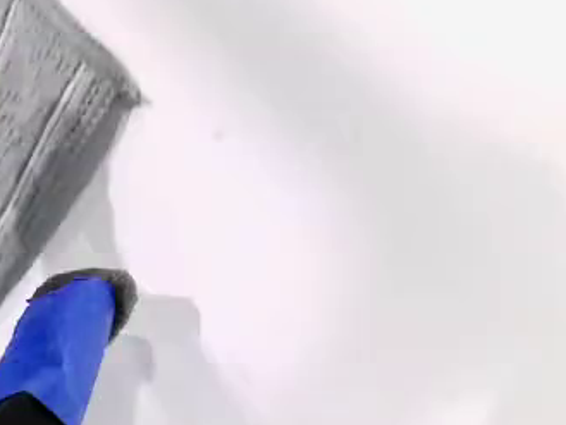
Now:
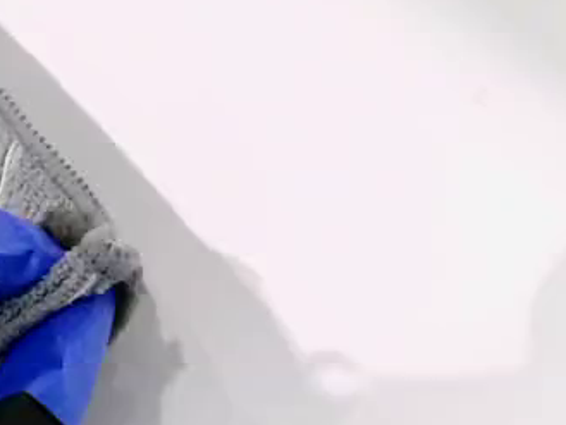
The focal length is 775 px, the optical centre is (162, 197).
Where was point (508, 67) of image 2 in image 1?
[245, 106]
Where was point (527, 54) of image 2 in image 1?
[260, 95]
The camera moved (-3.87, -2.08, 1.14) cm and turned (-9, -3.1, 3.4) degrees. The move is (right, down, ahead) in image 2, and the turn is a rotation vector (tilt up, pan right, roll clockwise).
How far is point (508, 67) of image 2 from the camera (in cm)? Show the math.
Match in image 1: (245, 106)
Lens distortion: small
Corrected for the turn = (245, 106) rotated by (9, 3.1, -3.4) degrees = (282, -28)
Shift in x = 282 - 508 = -226 px
Pixels from centre = 282 - 162 = 120 px
Depth = (focal length · move right - pixels from centre · move ahead) / shift = (775 · (-3.87) - 120 · 1.14) / (-226) = (-2999.25 - 136.8) / (-226) = -3136.05 / (-226) = 13.9 cm
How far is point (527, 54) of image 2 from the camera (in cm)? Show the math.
Match in image 1: (260, 95)
Lens distortion: small
Corrected for the turn = (260, 95) rotated by (9, 3.1, -3.4) degrees = (297, -41)
Shift in x = 297 - 527 = -230 px
Pixels from centre = 297 - 162 = 135 px
Depth = (focal length · move right - pixels from centre · move ahead) / shift = (775 · (-3.87) - 135 · 1.14) / (-230) = (-2999.25 - 153.9) / (-230) = -3153.15 / (-230) = 13.7 cm
